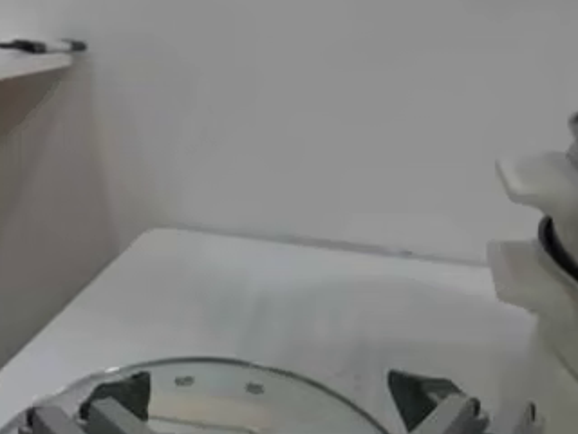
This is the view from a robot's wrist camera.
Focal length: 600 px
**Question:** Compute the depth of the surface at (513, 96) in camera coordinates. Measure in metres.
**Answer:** The z-distance from the camera to the surface at (513, 96) is 0.65 metres.

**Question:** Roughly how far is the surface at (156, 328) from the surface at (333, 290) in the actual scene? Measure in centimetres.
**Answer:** Measured point to point, the surface at (156, 328) and the surface at (333, 290) are 19 centimetres apart.

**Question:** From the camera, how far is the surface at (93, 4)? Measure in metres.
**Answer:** The surface at (93, 4) sits 0.70 metres from the camera.

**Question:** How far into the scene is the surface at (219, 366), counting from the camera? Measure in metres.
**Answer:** The z-distance from the camera to the surface at (219, 366) is 0.47 metres.

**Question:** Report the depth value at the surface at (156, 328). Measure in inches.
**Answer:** From where the picture was taken, the surface at (156, 328) is about 21 inches away.

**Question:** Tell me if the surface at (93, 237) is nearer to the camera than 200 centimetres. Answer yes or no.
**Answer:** Yes

